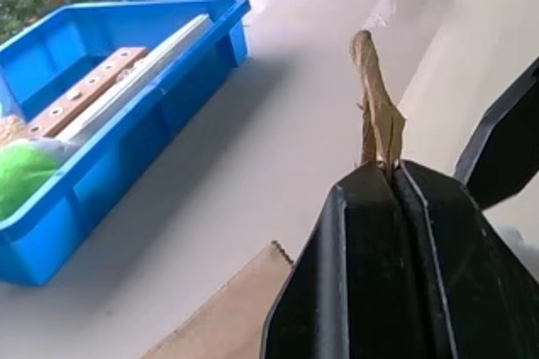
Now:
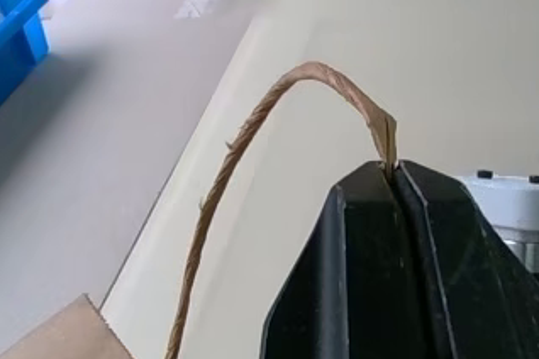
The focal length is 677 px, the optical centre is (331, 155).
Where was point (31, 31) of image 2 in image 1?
[235, 36]
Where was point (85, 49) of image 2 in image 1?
[280, 55]
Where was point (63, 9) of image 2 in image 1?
[259, 18]
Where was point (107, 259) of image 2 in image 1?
hidden
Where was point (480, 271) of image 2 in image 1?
on the gripper
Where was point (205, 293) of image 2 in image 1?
hidden
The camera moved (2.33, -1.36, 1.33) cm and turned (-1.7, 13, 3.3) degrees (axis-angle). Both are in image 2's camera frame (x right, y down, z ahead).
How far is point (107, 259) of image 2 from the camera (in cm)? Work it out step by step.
Match in image 1: hidden, so can't triangulate
Depth ≈ 40.1 cm
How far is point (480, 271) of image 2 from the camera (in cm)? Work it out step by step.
Match in image 1: it moves with the camera, so can't triangulate
Depth ≈ 6.9 cm
